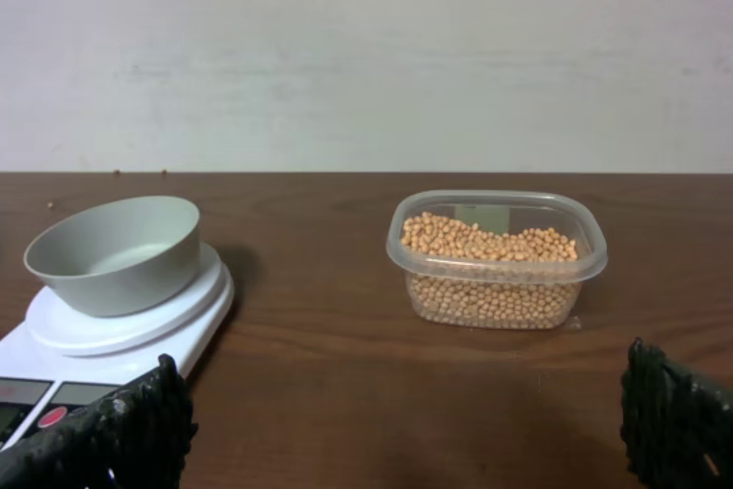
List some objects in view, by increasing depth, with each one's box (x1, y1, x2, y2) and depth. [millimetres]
1. clear plastic container: [387, 190, 608, 329]; 321 mm
2. gray bowl: [24, 196, 200, 316]; 381 mm

